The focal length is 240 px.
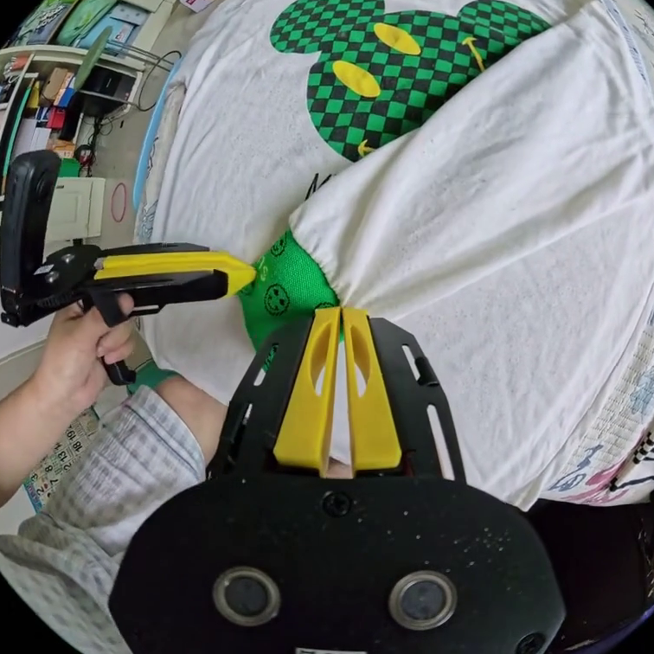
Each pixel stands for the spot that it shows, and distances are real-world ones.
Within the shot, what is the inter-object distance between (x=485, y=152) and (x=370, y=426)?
0.193 meters

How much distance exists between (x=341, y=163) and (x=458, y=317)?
163mm

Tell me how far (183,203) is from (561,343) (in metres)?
0.431

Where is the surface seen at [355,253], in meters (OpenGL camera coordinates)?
(0.020, 0.053, -0.171)

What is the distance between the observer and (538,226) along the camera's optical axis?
0.132m

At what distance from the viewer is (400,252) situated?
0.170m

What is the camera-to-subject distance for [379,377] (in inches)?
3.26

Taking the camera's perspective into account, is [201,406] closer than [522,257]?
No

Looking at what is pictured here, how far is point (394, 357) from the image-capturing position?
90mm

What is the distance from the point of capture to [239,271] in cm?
18.2

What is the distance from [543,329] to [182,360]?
44.3 centimetres

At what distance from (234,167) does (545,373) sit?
367mm

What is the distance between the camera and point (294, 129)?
18.3 centimetres

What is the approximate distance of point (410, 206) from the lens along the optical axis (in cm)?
15.9

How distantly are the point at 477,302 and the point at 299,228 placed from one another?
0.500ft

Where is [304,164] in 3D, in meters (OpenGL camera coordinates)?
(-0.023, 0.144, -0.190)

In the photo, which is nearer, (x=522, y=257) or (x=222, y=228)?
(x=522, y=257)

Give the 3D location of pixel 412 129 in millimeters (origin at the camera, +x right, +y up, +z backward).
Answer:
(66, 159, -151)

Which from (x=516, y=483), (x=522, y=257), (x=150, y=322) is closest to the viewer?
(x=522, y=257)

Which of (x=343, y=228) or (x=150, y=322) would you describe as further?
(x=150, y=322)

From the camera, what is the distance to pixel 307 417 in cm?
7.2

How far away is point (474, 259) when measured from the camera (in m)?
0.156

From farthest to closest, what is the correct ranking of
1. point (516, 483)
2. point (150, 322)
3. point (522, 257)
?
point (150, 322)
point (516, 483)
point (522, 257)
